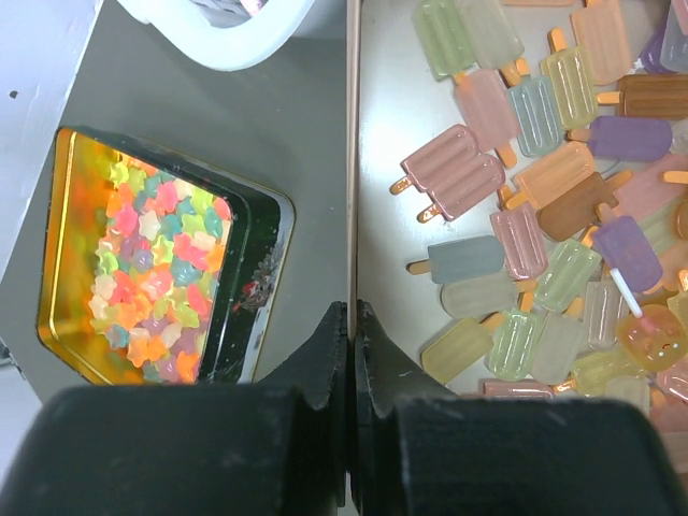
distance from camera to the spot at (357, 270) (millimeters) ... 160
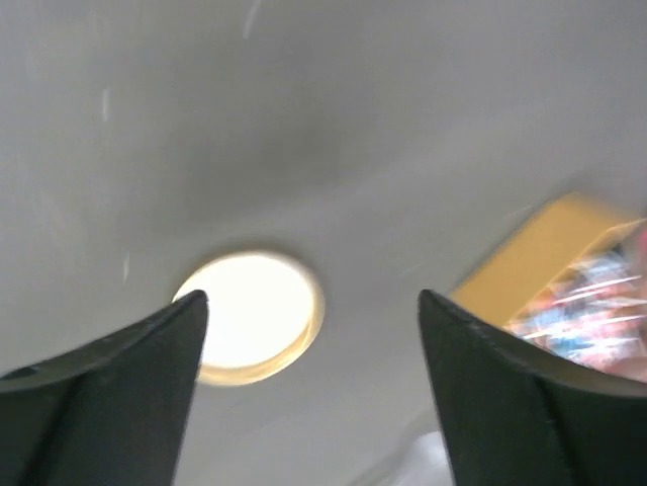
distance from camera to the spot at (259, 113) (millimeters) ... 191
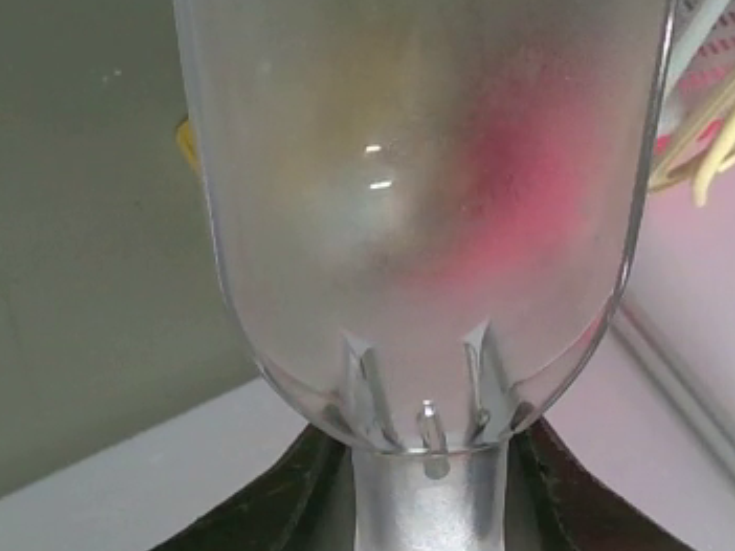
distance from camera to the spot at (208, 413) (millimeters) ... 646
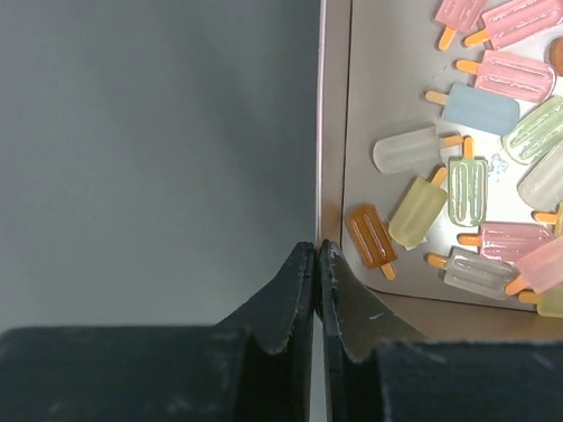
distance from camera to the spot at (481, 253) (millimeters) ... 166
